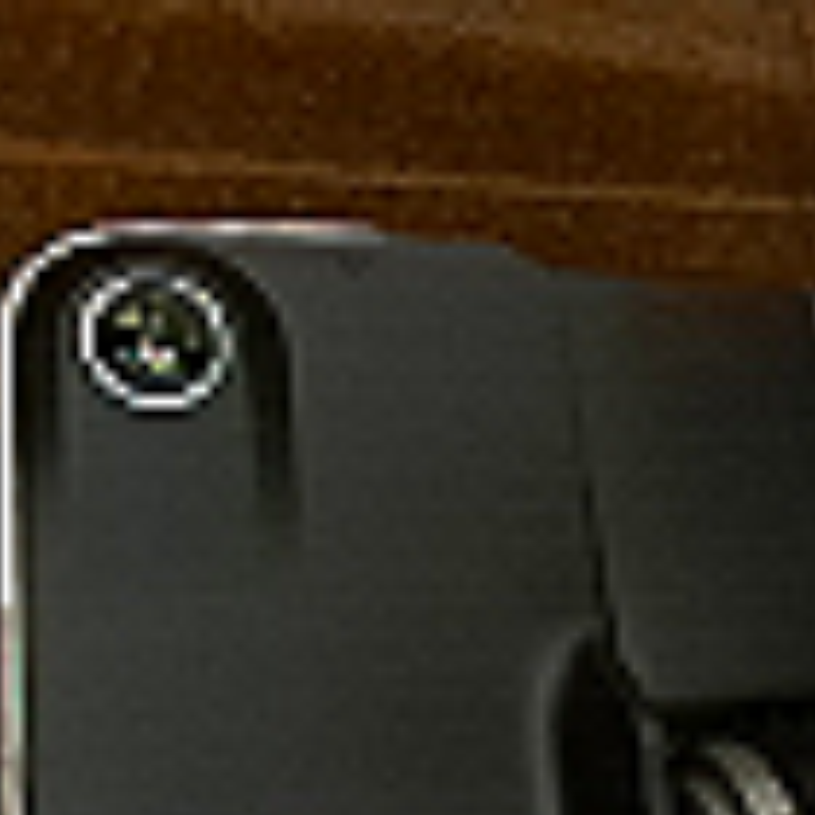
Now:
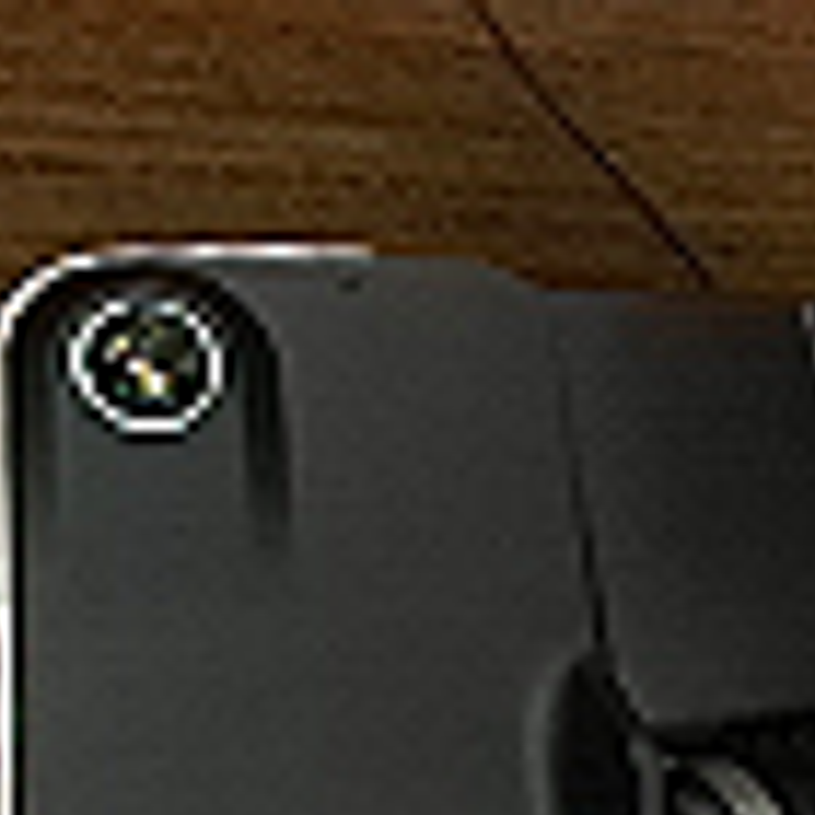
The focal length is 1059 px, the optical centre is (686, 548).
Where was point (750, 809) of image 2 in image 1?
[752, 784]
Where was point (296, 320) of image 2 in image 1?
[306, 299]
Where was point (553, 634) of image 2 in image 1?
[558, 615]
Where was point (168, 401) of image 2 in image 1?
[176, 378]
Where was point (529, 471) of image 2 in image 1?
[536, 454]
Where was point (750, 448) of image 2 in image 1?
[758, 433]
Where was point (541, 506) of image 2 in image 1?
[547, 490]
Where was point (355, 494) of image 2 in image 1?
[362, 475]
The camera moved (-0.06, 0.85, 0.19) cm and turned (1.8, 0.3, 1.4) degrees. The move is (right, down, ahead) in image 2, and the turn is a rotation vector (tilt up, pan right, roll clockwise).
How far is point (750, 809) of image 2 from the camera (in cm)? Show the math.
Match in image 1: (752, 784)
Lens distortion: small
Without the rotation = (752, 784) rotated by (-1.8, -0.3, -1.4) degrees = (753, 817)
Shift in y = 817 - 809 = 8 px, too small to triangulate
Depth by eye ~ 39.8 cm
